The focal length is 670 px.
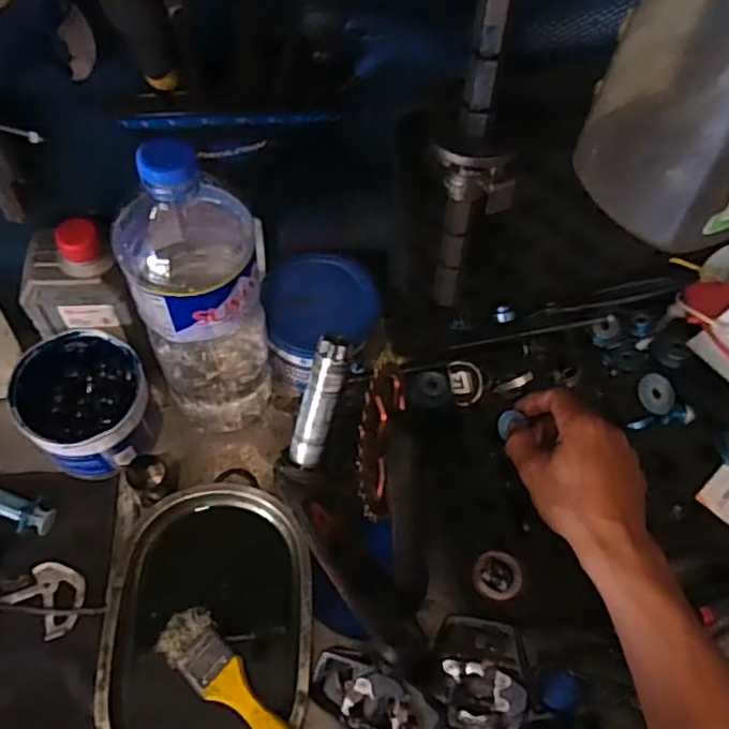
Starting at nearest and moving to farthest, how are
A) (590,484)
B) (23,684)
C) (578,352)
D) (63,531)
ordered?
(590,484)
(23,684)
(63,531)
(578,352)

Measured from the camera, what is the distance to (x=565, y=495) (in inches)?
18.39

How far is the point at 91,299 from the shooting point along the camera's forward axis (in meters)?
0.525

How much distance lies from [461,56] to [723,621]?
505mm

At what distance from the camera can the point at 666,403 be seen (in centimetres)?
59.7

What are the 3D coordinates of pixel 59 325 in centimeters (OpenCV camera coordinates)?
(-25.1, -3.2, 55.2)

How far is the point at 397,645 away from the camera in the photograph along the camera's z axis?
456mm

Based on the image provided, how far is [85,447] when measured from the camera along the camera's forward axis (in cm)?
53.0

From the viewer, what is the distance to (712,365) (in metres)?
0.600

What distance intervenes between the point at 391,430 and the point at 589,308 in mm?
237

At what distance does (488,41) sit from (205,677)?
47.7 centimetres

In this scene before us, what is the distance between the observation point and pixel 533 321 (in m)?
0.631

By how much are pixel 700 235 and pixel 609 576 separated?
30.3 cm

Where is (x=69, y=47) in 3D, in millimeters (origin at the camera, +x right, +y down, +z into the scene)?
(-172, -185, 391)

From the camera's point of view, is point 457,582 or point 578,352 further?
point 578,352

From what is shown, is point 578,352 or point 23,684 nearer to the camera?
point 23,684

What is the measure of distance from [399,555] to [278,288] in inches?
9.79

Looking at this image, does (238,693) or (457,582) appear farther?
(457,582)

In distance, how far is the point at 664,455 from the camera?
0.583 metres

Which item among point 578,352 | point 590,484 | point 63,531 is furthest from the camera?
point 578,352

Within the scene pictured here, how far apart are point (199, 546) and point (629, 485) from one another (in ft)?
1.130

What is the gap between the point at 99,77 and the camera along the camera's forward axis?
0.416m

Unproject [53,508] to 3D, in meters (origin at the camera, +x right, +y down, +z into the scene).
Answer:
(-0.261, 0.121, 0.562)
